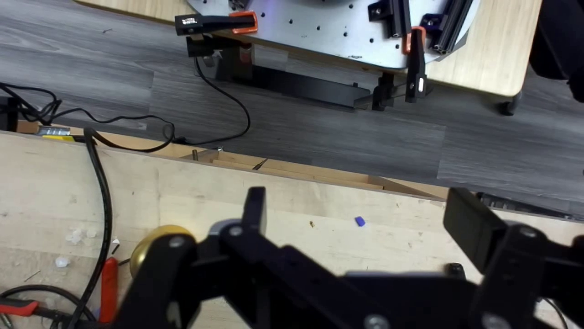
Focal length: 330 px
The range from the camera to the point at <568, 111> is 152 centimeters.
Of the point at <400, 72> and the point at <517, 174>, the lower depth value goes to the point at <400, 72>.
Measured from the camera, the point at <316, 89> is 133 centimeters away.
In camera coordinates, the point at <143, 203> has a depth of 42 centimeters.
